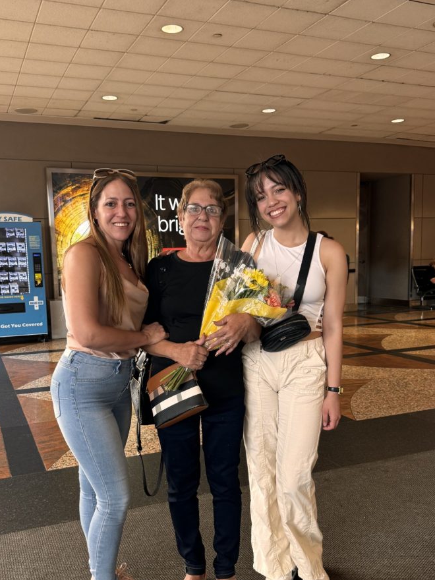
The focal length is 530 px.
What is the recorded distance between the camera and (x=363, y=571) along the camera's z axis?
7.09 feet

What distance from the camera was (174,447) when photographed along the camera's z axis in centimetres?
185

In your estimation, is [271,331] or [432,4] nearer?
[271,331]

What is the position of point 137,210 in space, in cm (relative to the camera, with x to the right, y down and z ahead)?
(-27, -27, 181)

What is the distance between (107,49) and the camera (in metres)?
6.00

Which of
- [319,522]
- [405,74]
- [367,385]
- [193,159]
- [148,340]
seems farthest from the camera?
[193,159]

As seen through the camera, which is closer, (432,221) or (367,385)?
(367,385)

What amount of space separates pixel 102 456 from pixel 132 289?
0.56m

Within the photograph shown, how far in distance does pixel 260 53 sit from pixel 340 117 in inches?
146

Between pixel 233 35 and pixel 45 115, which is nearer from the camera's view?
pixel 233 35

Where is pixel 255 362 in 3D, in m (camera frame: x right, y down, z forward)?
(0.14, 0.27, 1.93)

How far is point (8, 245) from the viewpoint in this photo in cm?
836

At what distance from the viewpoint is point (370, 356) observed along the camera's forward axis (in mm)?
6636

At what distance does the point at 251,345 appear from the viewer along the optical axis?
1.96m

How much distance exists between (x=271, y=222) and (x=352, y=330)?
7.33 m

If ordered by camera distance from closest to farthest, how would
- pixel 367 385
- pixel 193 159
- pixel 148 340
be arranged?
pixel 148 340 → pixel 367 385 → pixel 193 159

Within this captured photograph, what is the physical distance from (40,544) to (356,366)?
4474mm

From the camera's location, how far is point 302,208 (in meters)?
1.97

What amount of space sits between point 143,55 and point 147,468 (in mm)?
4861

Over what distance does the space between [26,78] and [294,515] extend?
21.6 ft

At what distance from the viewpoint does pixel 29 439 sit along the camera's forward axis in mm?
3798

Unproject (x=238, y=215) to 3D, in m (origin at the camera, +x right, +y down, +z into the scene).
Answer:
(0.42, -1.48, 10.77)

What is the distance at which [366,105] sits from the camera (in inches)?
352
